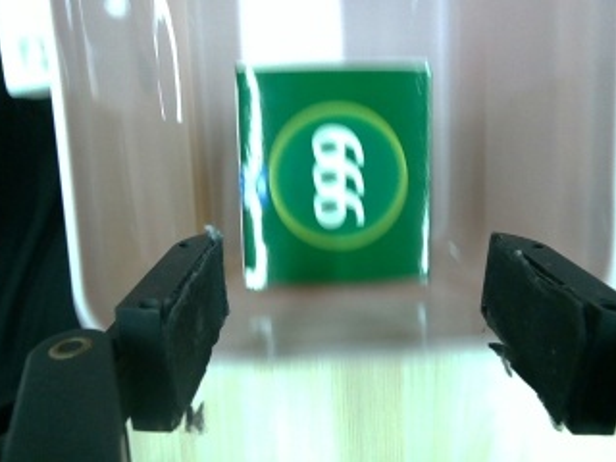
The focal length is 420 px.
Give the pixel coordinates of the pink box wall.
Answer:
(526, 145)

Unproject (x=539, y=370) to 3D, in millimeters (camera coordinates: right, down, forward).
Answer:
(48, 29, 85)

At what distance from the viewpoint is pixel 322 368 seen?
0.254 meters

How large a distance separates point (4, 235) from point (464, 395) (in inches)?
13.52

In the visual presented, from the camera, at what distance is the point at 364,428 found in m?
0.261

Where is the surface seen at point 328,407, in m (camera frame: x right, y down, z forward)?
(0.013, 0.109, 0.258)

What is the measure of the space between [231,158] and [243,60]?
5.4 cm

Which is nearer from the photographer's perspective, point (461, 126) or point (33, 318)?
point (461, 126)

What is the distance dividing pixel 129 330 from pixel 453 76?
0.219m

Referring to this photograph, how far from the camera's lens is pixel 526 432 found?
0.261 m

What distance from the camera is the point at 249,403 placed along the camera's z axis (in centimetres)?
25.7

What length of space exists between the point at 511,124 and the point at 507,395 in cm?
16.6

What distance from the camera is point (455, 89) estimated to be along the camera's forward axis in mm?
231

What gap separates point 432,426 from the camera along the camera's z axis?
0.856ft

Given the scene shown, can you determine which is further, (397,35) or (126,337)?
(397,35)

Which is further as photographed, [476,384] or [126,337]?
[476,384]

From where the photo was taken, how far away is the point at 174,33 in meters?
0.223

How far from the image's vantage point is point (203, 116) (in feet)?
0.763
